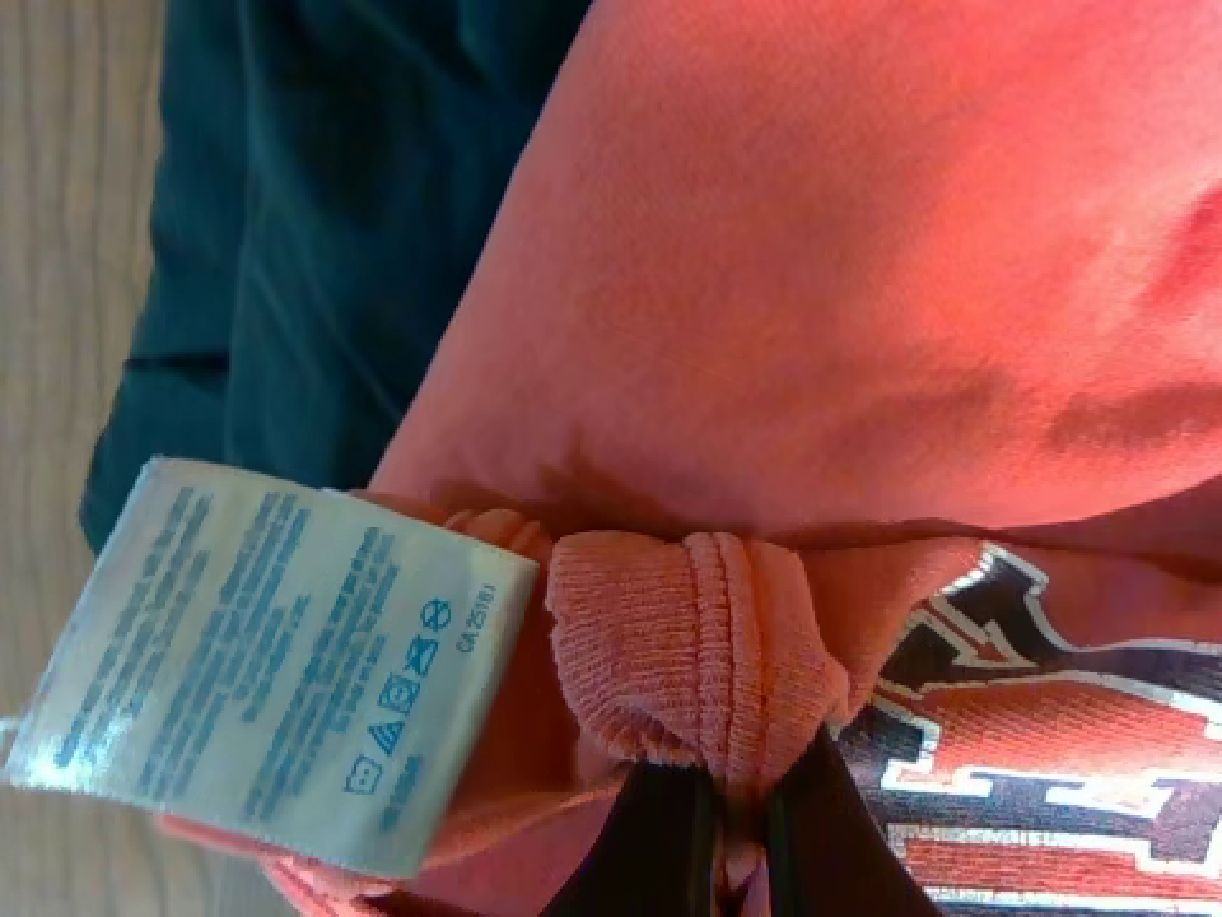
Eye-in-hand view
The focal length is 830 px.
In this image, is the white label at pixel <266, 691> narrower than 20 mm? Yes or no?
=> No
